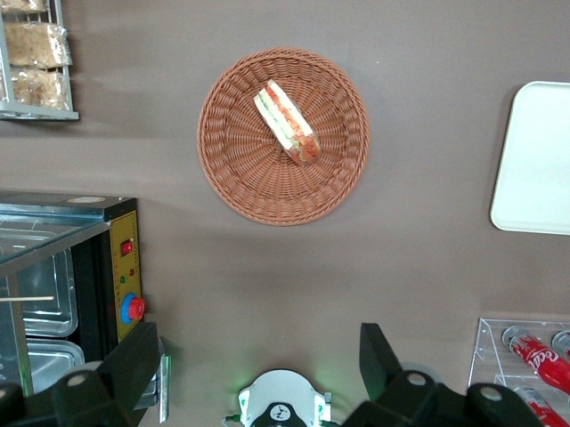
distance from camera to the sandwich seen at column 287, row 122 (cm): 53
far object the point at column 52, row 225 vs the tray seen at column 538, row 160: tray seen at column 538, row 160
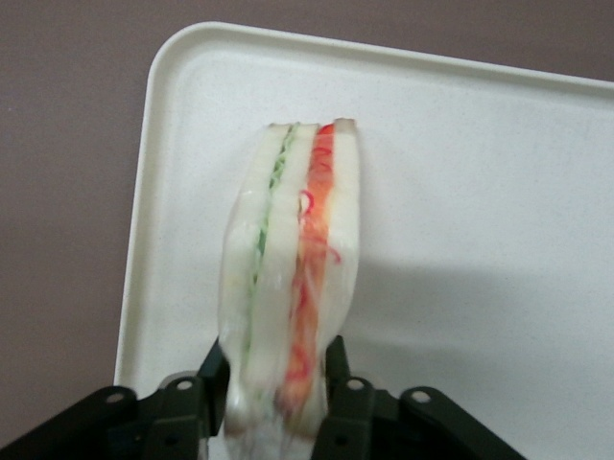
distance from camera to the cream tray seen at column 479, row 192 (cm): 20
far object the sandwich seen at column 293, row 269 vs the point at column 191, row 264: point at column 191, row 264
